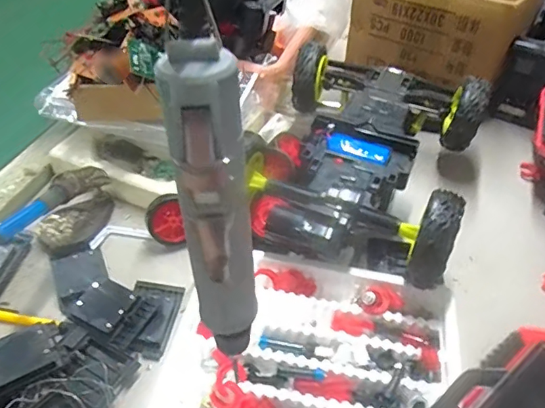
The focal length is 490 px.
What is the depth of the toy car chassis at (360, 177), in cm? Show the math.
Edge pixels: (245, 149), (463, 199)
Actual size parallel to the image plane: about 26.5 cm
Size in pixels = sqrt((463 - 245)^2 + (199 - 149)^2) = 224 px
Distance = focal length * actual size / size in pixels = 490 * 26.5 / 224 = 58.0 cm
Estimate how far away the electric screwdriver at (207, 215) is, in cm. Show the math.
Edge pixels: (201, 38), (227, 356)
Actual size parallel to the image plane: about 15.8 cm
Size in pixels = sqrt((227 - 201)^2 + (356 - 38)^2) = 319 px
Distance = focal length * actual size / size in pixels = 490 * 15.8 / 319 = 24.3 cm
